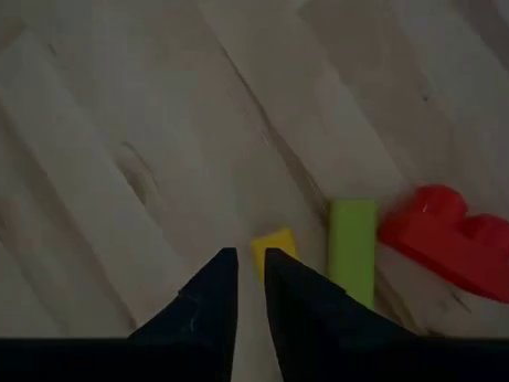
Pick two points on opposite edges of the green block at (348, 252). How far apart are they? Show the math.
Physical size ~ 2.4 cm
Opposite edges: (329, 252), (373, 254)
Size in pixels = sqrt((373 - 329)**2 + (254 - 252)**2) = 44 px
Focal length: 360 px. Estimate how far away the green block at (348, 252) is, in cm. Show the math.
Distance from the camera = focal length * physical size / size in pixels = 360 * 2.4 / 44 = 19.6 cm
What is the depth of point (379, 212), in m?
0.21
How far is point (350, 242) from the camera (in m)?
0.20
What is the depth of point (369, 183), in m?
0.21
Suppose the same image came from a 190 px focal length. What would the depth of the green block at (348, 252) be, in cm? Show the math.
Distance from the camera = focal length * physical size / size in pixels = 190 * 2.4 / 44 = 10.4 cm
